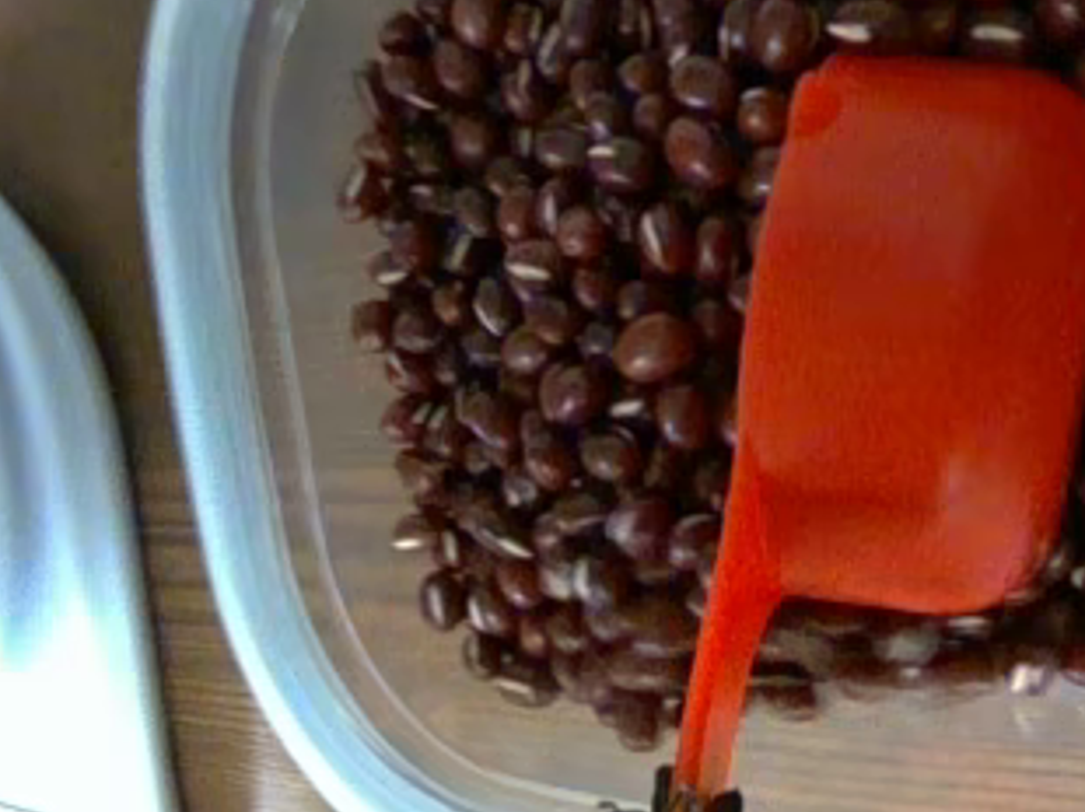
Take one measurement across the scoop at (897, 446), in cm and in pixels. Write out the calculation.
Physical size: about 3.1 cm
Edges: (737, 421), (1069, 473)
Size in the image = sqrt((1069 - 737)^2 + (473 - 421)^2) = 336 px
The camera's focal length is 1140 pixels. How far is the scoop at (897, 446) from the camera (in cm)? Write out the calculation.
Depth = focal length * physical size / size in the image = 1140 * 3.1 / 336 = 10.5 cm
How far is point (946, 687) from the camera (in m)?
0.127
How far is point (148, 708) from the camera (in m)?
0.263
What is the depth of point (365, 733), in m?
0.128
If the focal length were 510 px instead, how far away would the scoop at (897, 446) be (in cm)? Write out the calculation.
Depth = focal length * physical size / size in the image = 510 * 3.1 / 336 = 4.7 cm
